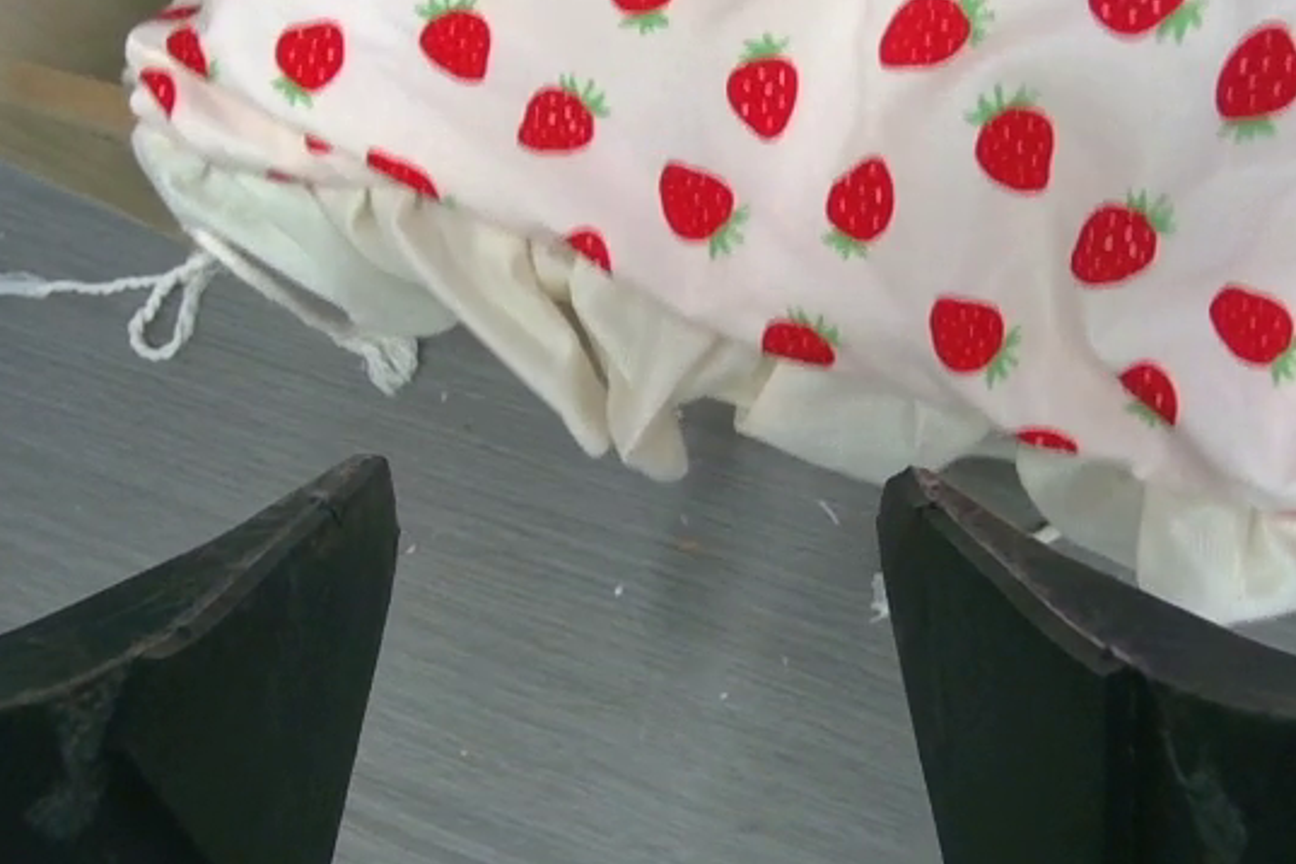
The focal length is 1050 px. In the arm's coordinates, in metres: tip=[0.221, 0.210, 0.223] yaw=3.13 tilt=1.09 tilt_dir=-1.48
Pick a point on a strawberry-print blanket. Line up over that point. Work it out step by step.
Strawberry-print blanket: pixel (1106, 95)
Going straight down, the gripper lands at: (766, 538)
Error right in the picture ≈ 0.080 m
Error up in the picture ≈ 0.076 m
Picture right, in the arm's axes = (cos(yaw), sin(yaw)) = (cos(3.13), sin(3.13)) = (-1.000, 0.012)
Picture up, in the arm's axes = (-sin(yaw), cos(yaw)) = (-0.012, -1.000)
Move = error right × picture right + error up × picture up = 0.080 × (-1.000, 0.012) + 0.076 × (-0.012, -1.000) = (-0.081, -0.075) m
Goal = tip + move = (0.221, 0.210) + (-0.081, -0.075) = (0.140, 0.135) m
Length of the move = √((-0.081)² + (-0.075)²) = 0.110 m
Lined up before moving (within 0.02 m)? 0.110 ≥ 0.02, so no
